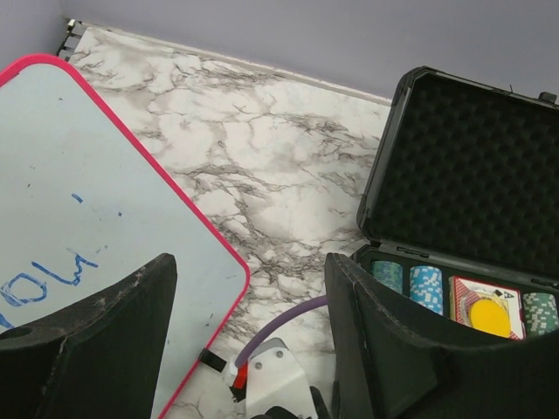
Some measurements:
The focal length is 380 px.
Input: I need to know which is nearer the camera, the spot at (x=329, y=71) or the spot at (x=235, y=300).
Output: The spot at (x=235, y=300).
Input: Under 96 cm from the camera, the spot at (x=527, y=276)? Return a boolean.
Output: True
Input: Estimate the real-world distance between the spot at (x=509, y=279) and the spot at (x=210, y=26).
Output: 55.7 cm.
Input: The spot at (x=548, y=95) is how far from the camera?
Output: 44.4 cm.
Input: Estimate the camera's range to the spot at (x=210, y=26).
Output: 58.1 cm.
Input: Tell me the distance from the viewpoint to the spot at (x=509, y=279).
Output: 49.0 cm.
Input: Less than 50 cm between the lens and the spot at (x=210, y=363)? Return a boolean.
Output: True
